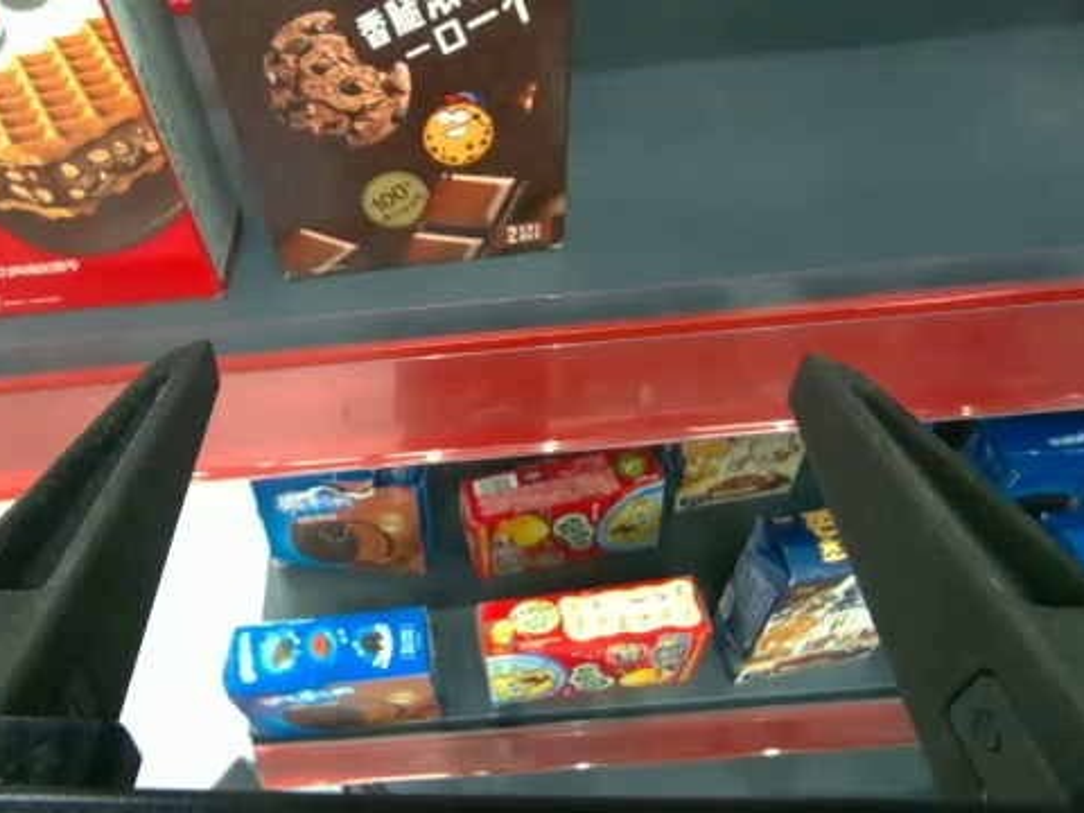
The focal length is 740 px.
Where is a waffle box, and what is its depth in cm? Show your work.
Pixel: (396, 98)
Edges: (240, 140), (565, 140)
Size in pixels = 565 - 240 = 325 px
Actual size ≈ 8.7 cm
Depth = focal length × actual size / size in pixels = 740 × 8.7 / 325 = 19.8 cm
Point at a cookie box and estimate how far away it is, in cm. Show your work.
Pixel: (583, 642)
Edges: (484, 656), (710, 625)
Size in pixels = √((710 - 484)² + (656 - 625)²) = 228 px
Actual size ≈ 14.6 cm
Depth = focal length × actual size / size in pixels = 740 × 14.6 / 228 = 47.4 cm
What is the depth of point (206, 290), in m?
0.220
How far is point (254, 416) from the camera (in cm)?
21.7
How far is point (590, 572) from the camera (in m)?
0.572
